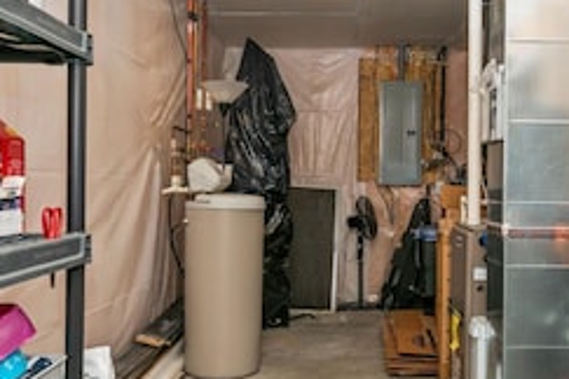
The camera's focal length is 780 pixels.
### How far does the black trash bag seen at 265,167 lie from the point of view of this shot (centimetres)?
452.1 centimetres.

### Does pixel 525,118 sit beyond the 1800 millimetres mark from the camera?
Yes.

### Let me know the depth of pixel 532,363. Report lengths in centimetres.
242.1 centimetres.

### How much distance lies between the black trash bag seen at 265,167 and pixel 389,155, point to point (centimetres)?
88.4 centimetres.

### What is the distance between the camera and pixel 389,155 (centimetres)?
497.3 centimetres.

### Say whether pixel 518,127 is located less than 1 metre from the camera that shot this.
No.

